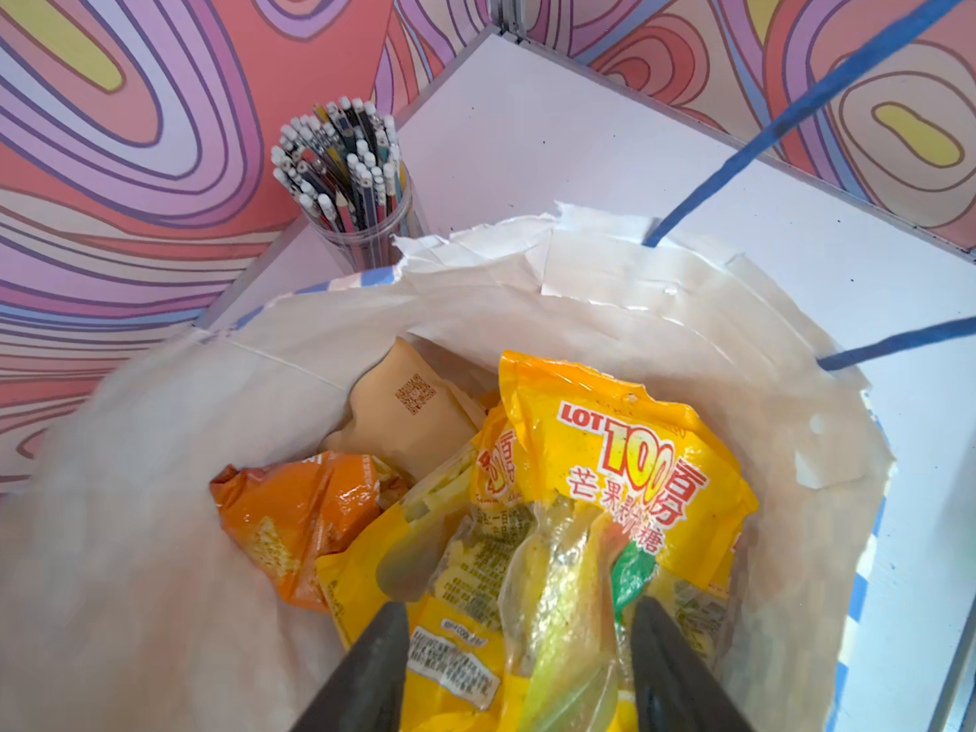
Cutting a strip off one side of this photo to lose the orange packet located at (293, 517) but keep the yellow packet located at (614, 469), which side should I cut, right or left?

left

Were the orange packet located at (293, 517) exchanged with an item placed at the very middle of the picture, in which direction, left or right, would the item be carried?

left

